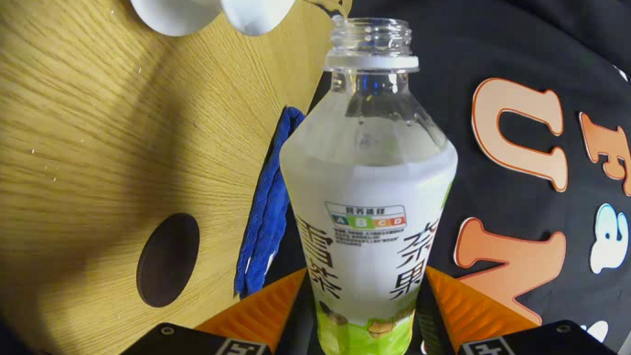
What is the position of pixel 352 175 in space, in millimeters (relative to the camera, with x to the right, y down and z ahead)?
(8, -1, 67)

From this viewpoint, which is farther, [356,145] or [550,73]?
[550,73]

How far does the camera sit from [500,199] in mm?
515

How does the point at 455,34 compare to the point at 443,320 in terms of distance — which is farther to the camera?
the point at 455,34

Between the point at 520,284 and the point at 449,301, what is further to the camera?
the point at 520,284

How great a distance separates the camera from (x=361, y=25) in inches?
2.58

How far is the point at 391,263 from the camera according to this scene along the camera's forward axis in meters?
0.081

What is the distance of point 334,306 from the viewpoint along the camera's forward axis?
0.343 feet

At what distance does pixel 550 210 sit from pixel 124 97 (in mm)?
741

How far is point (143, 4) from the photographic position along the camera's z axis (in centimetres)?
7.5

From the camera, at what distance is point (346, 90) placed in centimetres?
7.6

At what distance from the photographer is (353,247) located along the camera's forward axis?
0.078 metres

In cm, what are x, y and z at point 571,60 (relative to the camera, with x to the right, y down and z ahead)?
(79.6, -39.6, 59.1)

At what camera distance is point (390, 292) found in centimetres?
9.1

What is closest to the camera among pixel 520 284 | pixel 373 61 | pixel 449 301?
pixel 373 61

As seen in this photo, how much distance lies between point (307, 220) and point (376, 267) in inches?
1.00

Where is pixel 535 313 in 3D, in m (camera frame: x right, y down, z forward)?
(0.457, 0.371, 0.450)

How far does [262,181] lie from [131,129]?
1.013 feet

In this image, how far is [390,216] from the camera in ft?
0.229

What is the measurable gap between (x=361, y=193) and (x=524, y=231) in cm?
61.6

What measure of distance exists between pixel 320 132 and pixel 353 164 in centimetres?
1.4

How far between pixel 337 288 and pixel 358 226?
0.122 feet

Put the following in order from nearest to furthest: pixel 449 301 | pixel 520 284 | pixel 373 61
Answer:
pixel 373 61, pixel 449 301, pixel 520 284
